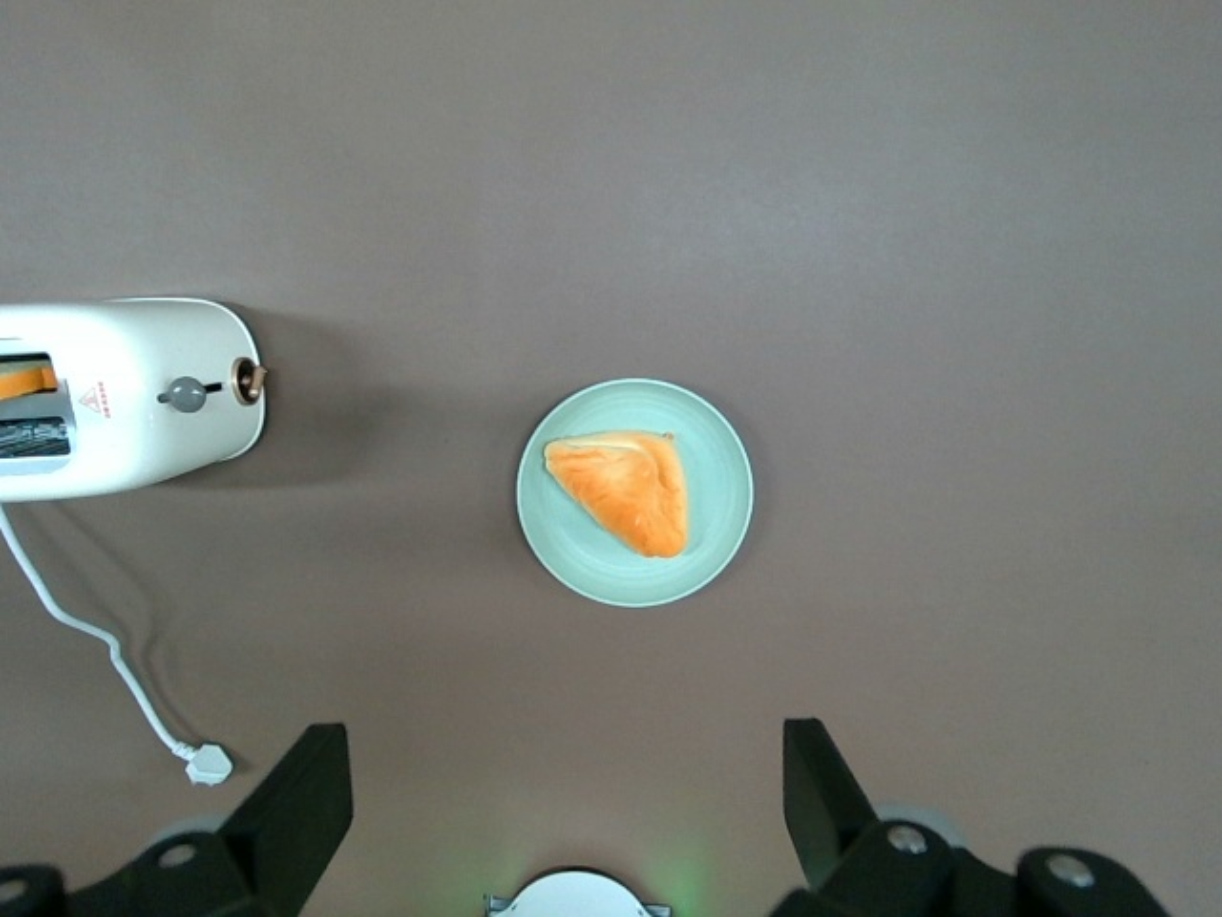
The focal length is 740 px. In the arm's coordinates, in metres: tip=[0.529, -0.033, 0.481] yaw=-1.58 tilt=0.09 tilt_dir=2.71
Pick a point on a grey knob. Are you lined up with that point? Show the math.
Grey knob: pixel (184, 394)
Where the gripper would land: (631, 405)
Gap right in the picture ≈ -0.293 m
Gap up in the picture ≈ 0.030 m
Picture right, in the arm's axes = (cos(yaw), sin(yaw)) = (cos(-1.58), sin(-1.58)) = (-0.009, -1.000)
Picture up, in the arm's axes = (-sin(yaw), cos(yaw)) = (1.000, -0.009)
Move = gap right · picture right + gap up · picture up = -0.293 · (-0.009, -1.000) + 0.030 · (1.000, -0.009) = (0.033, 0.293) m
Target = tip + move = (0.529, -0.033) + (0.033, 0.293) = (0.562, 0.260) m
Distance to move = √(0.033² + 0.293²) = 0.295 m
Lined up (within 0.02 m)? 0.295 ≥ 0.02, so no
